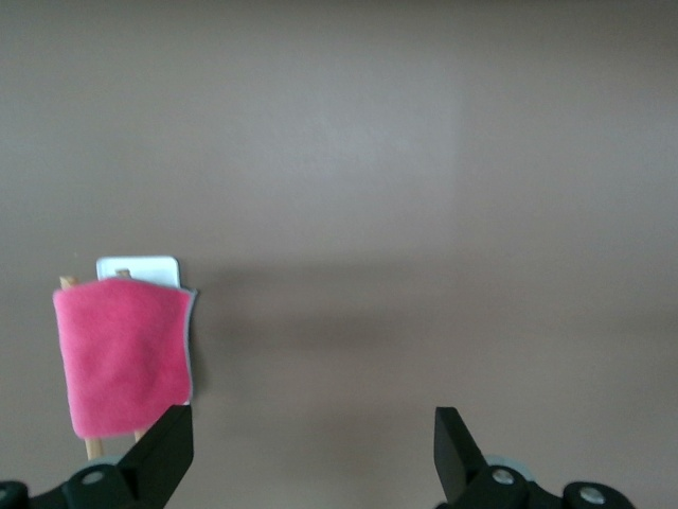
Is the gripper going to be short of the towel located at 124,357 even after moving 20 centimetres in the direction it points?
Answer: Yep
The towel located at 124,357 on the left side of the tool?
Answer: Yep
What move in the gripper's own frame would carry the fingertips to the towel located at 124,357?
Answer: 23.9 centimetres left, 7.7 centimetres down and 29.6 centimetres forward
